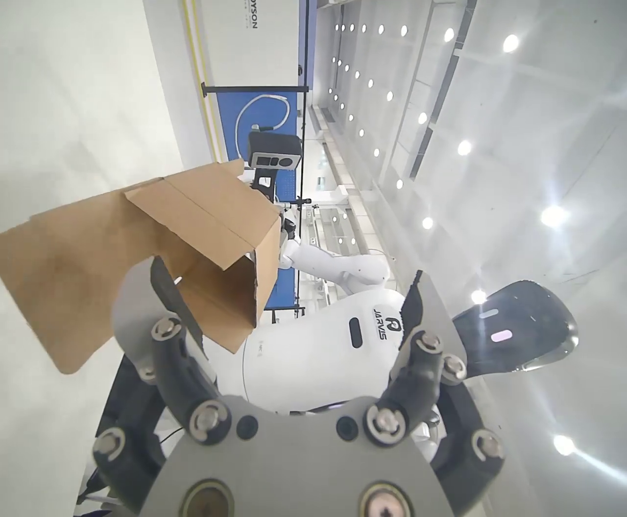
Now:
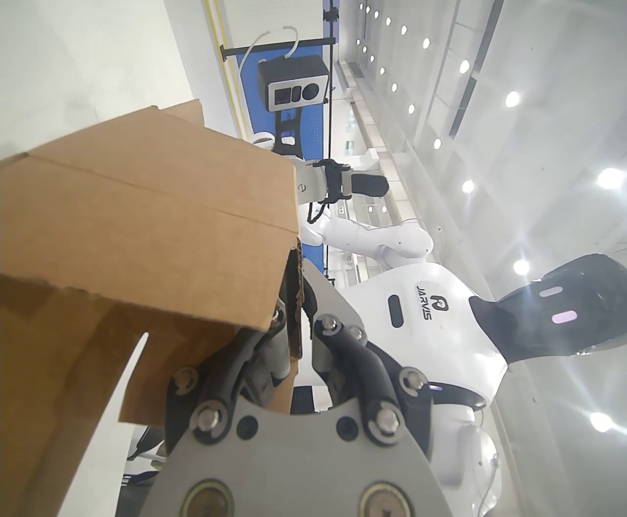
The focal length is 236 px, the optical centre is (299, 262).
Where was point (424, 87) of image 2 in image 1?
[388, 134]
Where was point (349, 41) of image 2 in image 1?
[322, 89]
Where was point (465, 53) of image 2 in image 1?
[423, 106]
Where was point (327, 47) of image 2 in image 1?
[301, 94]
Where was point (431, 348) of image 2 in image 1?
[386, 366]
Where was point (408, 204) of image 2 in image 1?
[375, 237]
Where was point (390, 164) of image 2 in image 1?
[358, 200]
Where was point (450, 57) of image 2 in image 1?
[410, 109]
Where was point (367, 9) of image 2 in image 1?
[339, 62]
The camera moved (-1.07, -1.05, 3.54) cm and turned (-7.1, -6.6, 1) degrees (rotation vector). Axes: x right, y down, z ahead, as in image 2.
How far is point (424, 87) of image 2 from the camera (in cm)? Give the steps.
Same point in image 1: (388, 134)
Lens distortion: too large to triangulate
Depth by eye ≈ 501.9 cm
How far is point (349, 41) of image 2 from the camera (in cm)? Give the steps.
Same point in image 1: (322, 89)
Lens distortion: too large to triangulate
Depth by eye ≈ 618.3 cm
